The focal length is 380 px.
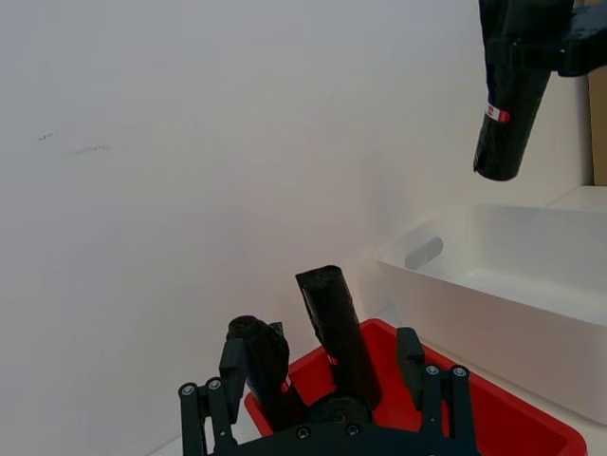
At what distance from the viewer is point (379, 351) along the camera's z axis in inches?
17.23

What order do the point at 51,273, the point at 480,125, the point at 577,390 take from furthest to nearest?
1. the point at 480,125
2. the point at 51,273
3. the point at 577,390

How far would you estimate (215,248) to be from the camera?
449mm

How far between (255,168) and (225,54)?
13.4cm

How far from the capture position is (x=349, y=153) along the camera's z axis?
52.0 cm

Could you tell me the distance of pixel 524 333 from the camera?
0.34 metres

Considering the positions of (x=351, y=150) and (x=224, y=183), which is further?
(x=351, y=150)

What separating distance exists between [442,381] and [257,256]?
1.123 feet

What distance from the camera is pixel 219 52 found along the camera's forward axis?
423mm

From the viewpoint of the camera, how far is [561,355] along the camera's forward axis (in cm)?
32.4

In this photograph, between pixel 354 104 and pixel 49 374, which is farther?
pixel 354 104

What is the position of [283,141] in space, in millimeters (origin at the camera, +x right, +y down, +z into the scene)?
(-28, -102, 472)

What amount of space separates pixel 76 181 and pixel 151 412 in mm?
276

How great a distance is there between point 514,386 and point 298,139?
0.37 m

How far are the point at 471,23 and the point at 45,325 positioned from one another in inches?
28.12

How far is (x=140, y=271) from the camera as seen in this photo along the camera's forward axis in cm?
41.2

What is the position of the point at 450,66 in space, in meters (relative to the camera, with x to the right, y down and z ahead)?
(0.230, -0.245, 0.586)

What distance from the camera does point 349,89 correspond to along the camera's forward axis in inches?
19.98

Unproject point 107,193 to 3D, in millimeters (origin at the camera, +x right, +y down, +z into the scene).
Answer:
(-207, -30, 389)

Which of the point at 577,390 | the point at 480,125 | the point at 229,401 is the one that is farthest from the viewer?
the point at 480,125

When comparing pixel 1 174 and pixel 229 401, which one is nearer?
pixel 229 401

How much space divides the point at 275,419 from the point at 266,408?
1.5 cm

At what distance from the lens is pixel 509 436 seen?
29.7cm
